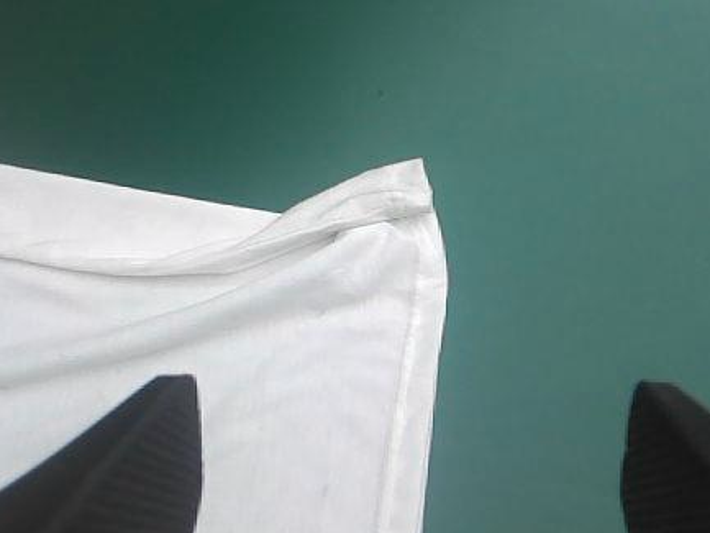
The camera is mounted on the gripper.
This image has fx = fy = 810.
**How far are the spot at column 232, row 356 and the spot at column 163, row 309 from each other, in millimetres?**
49 millimetres

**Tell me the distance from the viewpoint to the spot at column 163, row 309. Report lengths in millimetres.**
457 millimetres

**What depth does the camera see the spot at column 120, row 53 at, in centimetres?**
53.3 centimetres

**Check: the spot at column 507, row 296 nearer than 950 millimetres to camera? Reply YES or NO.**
YES

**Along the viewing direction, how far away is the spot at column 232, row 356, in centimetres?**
44.4 centimetres

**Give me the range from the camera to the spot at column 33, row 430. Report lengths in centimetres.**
42.9 centimetres

